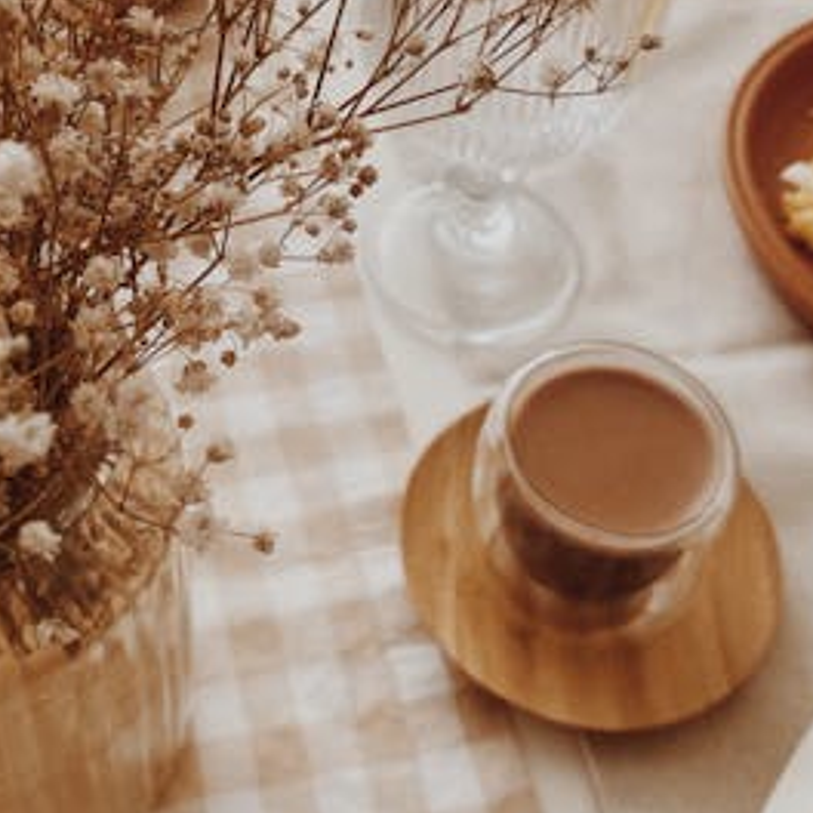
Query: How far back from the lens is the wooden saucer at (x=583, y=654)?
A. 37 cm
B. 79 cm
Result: B
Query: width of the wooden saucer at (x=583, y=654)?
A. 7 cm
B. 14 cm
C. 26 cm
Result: B
